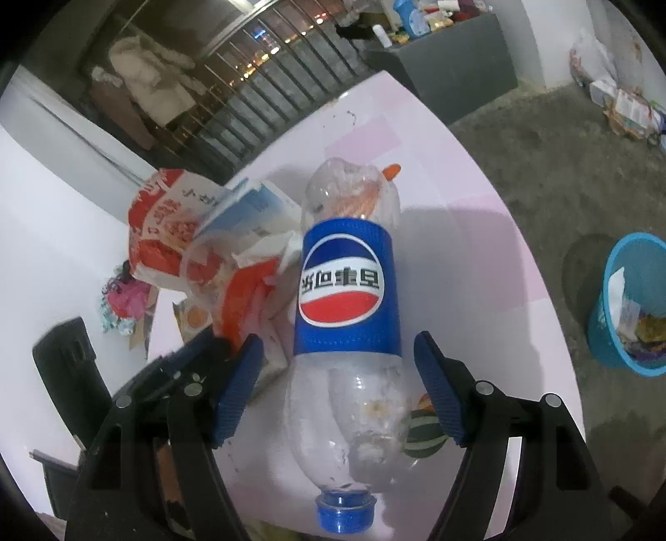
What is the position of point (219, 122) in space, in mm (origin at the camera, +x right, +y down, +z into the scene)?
(-1099, -1369, 1815)

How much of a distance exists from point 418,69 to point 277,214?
0.870 meters

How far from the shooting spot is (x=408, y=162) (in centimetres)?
24.6

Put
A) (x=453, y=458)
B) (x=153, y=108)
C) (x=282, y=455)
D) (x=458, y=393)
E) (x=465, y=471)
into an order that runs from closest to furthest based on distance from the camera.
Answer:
(x=465, y=471)
(x=458, y=393)
(x=453, y=458)
(x=282, y=455)
(x=153, y=108)

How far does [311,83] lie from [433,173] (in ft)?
7.132

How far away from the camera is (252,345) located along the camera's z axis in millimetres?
105

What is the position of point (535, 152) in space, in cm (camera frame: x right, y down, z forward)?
(65.1, -40.9, 59.4)

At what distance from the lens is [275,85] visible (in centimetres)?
168.5

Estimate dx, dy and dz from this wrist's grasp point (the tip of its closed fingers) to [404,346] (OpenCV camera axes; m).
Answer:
(0.044, 0.014, 0.043)

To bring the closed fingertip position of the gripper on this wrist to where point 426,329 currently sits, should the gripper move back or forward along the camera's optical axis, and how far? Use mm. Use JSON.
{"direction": "forward", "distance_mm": 39}

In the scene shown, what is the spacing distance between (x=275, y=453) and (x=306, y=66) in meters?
2.364

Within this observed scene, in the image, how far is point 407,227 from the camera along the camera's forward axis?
0.214 m

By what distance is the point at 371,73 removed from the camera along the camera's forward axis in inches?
62.06

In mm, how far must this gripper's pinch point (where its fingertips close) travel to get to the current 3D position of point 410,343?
64

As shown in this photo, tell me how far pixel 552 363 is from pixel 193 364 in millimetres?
268

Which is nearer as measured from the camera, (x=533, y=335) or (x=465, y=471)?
(x=465, y=471)

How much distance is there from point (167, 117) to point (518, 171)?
6.415 ft

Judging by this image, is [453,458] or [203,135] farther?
[203,135]

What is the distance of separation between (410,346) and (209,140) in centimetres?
253.4

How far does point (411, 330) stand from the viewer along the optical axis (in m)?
0.175

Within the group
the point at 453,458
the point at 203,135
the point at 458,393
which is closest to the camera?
the point at 458,393

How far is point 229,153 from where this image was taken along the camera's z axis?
210.8 cm

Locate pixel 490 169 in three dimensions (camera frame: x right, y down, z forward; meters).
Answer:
(0.485, -0.339, 0.677)

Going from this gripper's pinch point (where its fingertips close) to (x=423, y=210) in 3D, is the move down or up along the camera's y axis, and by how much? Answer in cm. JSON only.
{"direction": "up", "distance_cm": 9.2}

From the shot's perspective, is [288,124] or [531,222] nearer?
[531,222]

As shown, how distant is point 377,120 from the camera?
0.313 meters

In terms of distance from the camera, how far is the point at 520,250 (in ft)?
0.493
